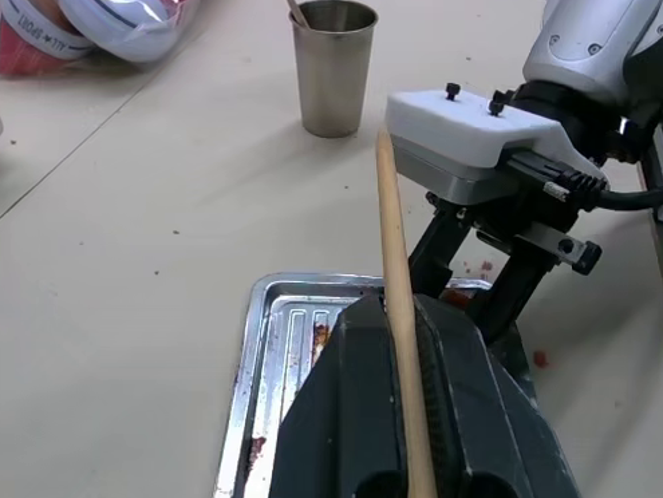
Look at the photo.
**i need the depth for the spot at pixel (x=524, y=168)
[1] 0.178 meters
[2] 0.124 meters
[3] 0.087 meters**
[1]

**i need the depth for the spot at pixel (x=87, y=172)
[1] 0.939 meters
[2] 0.235 meters
[3] 0.373 meters
[4] 0.592 meters**
[3]

**i need the depth for the spot at pixel (x=93, y=58)
[1] 0.147 meters
[2] 0.497 meters
[3] 0.915 meters
[4] 0.270 meters**
[2]

**i need the depth for the spot at pixel (x=299, y=181)
[1] 0.188 meters
[2] 0.264 meters
[3] 0.371 meters
[4] 0.133 meters**
[3]

**i need the depth for the spot at pixel (x=15, y=311)
[1] 0.152 meters
[2] 0.082 meters
[3] 0.280 meters**
[3]

**i need the depth for the spot at pixel (x=273, y=356)
[1] 2.221 meters
[2] 0.255 meters
[3] 0.525 meters
[4] 1.080 meters**
[2]

